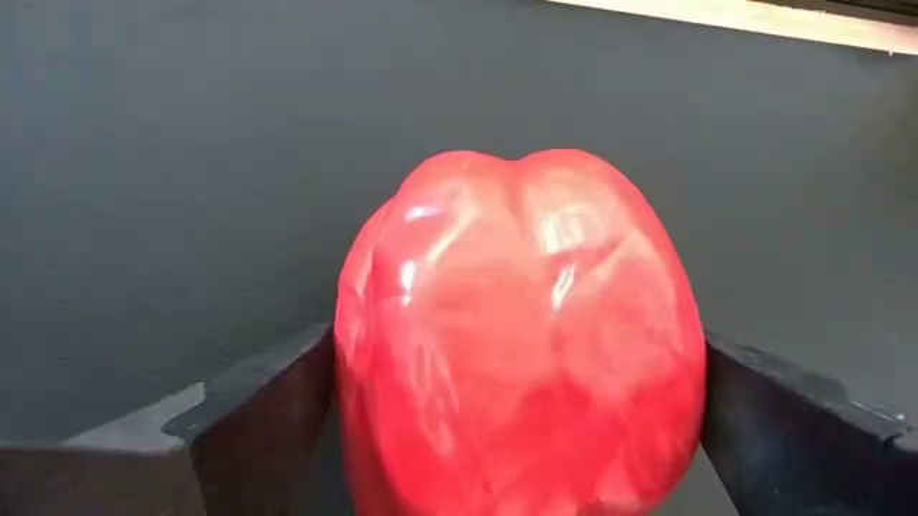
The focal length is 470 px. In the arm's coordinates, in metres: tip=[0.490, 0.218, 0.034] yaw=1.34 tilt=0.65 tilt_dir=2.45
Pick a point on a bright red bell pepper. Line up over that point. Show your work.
Bright red bell pepper: pixel (524, 330)
Where the gripper would land: (506, 343)
Gap right in the image ≈ -0.008 m, ignoring height (the point only appears right of the landing spot because of the viewpoint)
Gap up in the image ≈ 0.001 m
Image right, in the arm's axes = (cos(yaw), sin(yaw)) = (cos(1.34), sin(1.34)) = (0.229, 0.973)
Image up, in the arm's axes = (-sin(yaw), cos(yaw)) = (-0.973, 0.229)
Move = gap right × image right + gap up × image up = -0.008 × (0.229, 0.973) + 0.001 × (-0.973, 0.229) = (-0.003, -0.008) m
Goal = tip + move = (0.490, 0.218) + (-0.003, -0.008) = (0.487, 0.210) m
Distance to move = √((-0.003)² + (-0.008)²) = 0.009 m
Lined up to begin with (within 0.02 m)? 0.009 < 0.02, so yes
